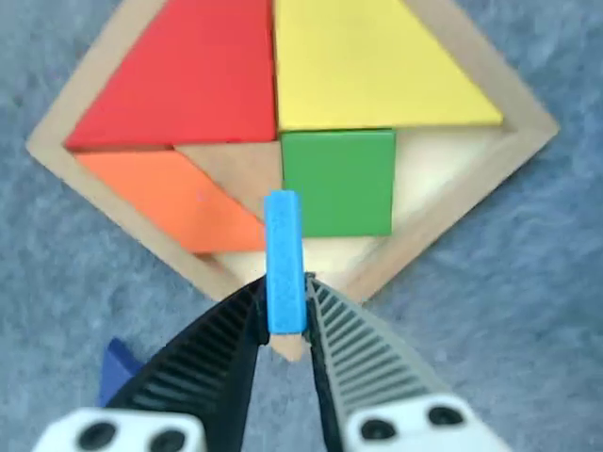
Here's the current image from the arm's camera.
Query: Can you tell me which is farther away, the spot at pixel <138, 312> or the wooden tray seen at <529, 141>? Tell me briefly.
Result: The spot at pixel <138, 312> lies farther out.
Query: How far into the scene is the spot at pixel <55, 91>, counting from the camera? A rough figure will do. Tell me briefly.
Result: Estimated at 14 centimeters.
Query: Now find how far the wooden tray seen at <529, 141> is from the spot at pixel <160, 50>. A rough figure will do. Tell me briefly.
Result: It comes to 12 centimeters.
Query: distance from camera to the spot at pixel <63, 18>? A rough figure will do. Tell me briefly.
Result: Somewhere near 13 centimeters.
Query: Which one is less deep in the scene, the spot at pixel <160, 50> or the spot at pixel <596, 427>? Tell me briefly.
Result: The spot at pixel <160, 50> sits closer.
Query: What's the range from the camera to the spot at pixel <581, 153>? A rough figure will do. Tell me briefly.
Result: It's about 14 centimeters away.
